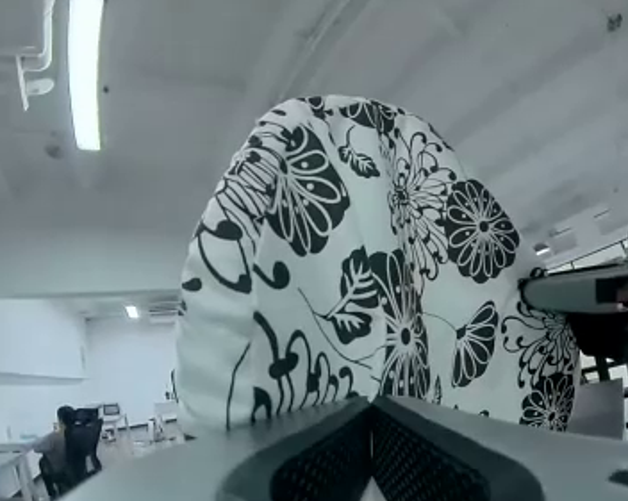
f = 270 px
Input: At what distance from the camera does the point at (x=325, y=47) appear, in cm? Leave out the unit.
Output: 280.8
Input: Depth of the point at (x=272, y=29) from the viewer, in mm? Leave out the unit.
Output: 2460
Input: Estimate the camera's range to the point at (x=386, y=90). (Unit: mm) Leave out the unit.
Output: 3469
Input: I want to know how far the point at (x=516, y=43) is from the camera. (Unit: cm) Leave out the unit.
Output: 260.0
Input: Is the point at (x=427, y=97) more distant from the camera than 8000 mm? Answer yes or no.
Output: No
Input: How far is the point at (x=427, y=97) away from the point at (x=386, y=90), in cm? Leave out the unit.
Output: 80.3
